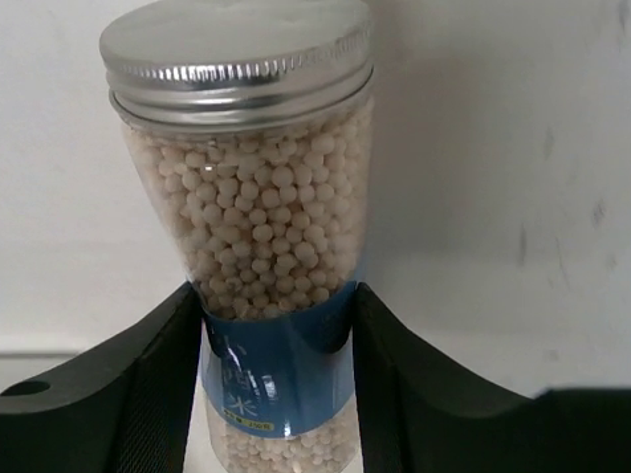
Q: Point to the tall silver-capped condiment bottle.
A: (x=255, y=215)
